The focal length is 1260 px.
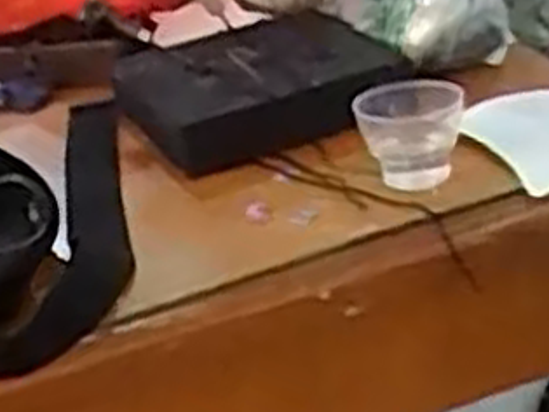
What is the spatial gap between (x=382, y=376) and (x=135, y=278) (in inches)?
5.20

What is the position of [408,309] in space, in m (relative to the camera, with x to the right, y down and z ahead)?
(0.065, 0.050, 0.608)

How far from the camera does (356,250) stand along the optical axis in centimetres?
58.9

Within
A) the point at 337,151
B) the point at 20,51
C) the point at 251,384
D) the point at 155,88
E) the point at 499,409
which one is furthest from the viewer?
the point at 499,409

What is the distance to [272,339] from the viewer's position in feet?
1.908

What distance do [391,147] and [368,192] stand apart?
2.8 centimetres

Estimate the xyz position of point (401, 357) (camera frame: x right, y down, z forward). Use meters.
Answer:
(0.063, 0.075, 0.624)

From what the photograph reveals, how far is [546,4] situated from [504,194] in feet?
4.829

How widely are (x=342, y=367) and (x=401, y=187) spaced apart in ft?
0.336

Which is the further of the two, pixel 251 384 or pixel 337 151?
pixel 337 151

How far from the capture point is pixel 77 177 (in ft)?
2.412

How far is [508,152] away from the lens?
64.9cm

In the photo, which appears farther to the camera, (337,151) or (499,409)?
(499,409)

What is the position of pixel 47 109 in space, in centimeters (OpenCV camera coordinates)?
(-14.8, -6.3, 83.6)

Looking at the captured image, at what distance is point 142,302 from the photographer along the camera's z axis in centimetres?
57.1

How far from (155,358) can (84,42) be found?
32.1cm

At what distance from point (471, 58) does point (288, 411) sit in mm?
269

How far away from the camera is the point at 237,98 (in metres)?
0.708

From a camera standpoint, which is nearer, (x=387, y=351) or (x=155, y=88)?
(x=387, y=351)

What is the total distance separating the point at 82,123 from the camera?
813 mm

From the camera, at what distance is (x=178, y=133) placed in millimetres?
717

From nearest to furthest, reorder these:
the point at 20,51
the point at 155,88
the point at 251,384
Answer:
the point at 251,384 → the point at 155,88 → the point at 20,51

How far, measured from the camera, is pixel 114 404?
0.575m
